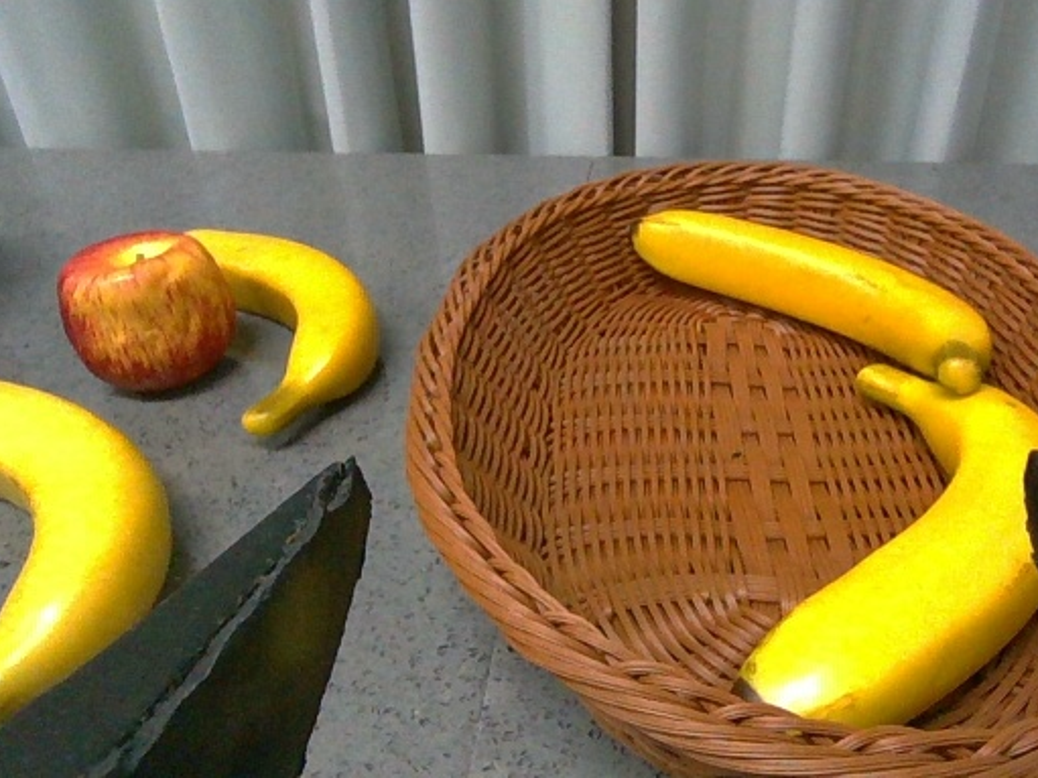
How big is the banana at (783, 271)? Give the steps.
True size ≈ 17.5 cm
Edge pixels: (647, 216), (990, 355)
Size in the image = √((990 − 647)² + (355 − 216)²) = 370 px
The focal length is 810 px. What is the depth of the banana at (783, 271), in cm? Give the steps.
Distance from the camera = focal length × true size / size in the image = 810 × 17.5 / 370 = 38.3 cm
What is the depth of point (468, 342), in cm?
31.5
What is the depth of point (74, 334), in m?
0.353
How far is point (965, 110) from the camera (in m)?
0.635
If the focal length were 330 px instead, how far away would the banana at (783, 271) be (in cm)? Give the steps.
Distance from the camera = focal length × true size / size in the image = 330 × 17.5 / 370 = 15.6 cm
